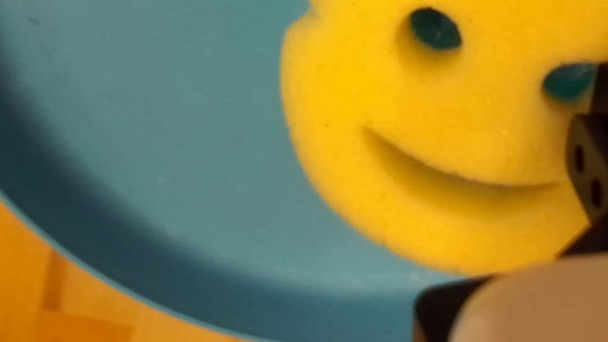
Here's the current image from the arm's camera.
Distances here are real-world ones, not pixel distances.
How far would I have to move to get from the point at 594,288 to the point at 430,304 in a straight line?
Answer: around 33 mm
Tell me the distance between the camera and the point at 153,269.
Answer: around 231 mm
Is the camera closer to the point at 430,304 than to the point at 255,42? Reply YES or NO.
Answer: YES
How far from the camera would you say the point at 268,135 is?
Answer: around 215 mm
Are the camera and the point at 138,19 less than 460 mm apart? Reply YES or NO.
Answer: YES
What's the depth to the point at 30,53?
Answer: around 201 mm
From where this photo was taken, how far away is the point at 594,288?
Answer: around 73 mm
